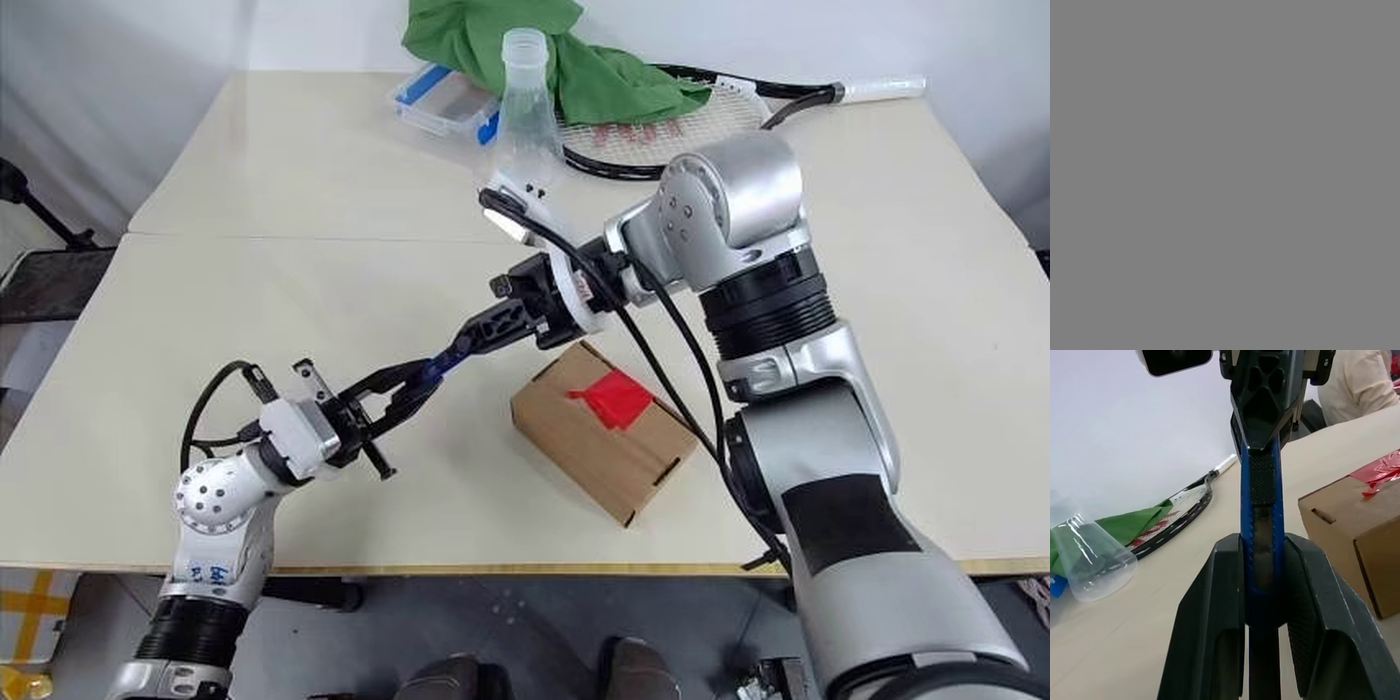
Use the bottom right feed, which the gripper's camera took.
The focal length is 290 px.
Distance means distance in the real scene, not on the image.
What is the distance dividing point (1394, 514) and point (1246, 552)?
96 mm

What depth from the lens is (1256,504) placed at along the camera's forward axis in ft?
0.29

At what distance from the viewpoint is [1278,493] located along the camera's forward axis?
9.0 cm

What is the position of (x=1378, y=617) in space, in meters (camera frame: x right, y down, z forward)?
(0.086, 0.052, 0.156)

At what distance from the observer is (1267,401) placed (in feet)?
0.32

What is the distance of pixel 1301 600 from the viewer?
6.7 centimetres

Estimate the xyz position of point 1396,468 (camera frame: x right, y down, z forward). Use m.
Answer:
(0.120, -0.040, 0.193)

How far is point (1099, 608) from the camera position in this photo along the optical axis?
37.9cm

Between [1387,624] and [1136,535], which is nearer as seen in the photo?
[1387,624]

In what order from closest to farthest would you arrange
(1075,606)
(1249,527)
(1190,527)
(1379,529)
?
(1249,527) → (1379,529) → (1075,606) → (1190,527)

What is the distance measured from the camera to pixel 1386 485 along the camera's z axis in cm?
17.6

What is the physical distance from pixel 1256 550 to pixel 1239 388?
5.8 cm

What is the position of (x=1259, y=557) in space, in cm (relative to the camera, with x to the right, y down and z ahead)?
(1.0, 0.9, 8.2)

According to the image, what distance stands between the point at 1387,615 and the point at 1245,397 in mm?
138

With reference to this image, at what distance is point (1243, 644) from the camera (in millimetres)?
63

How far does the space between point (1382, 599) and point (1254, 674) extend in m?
0.10

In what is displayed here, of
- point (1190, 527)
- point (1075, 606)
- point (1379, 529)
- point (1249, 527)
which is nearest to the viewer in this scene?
point (1249, 527)

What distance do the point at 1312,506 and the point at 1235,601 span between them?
0.15 m

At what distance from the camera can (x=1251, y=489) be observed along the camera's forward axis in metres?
0.09

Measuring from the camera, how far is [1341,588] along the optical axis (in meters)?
0.06

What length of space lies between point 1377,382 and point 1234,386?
3.428 feet

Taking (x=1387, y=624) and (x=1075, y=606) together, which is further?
(x=1075, y=606)

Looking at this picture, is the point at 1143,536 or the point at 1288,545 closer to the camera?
the point at 1288,545
